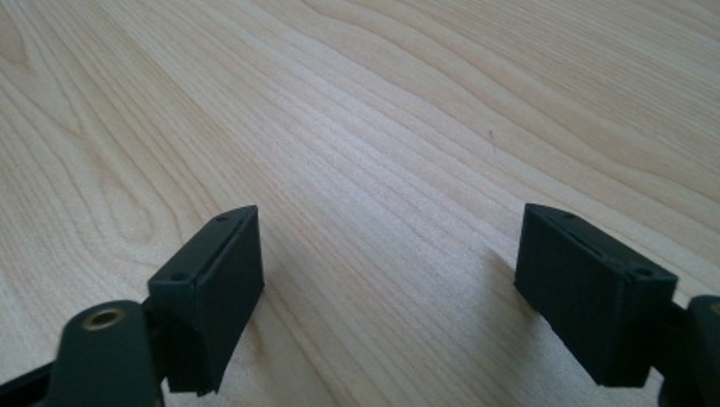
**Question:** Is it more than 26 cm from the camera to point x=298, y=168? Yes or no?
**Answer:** No.

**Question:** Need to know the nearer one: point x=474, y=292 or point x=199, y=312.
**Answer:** point x=199, y=312

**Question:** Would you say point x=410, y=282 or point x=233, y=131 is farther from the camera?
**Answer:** point x=233, y=131

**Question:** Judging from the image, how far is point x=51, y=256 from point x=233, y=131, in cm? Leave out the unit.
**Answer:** 6.6

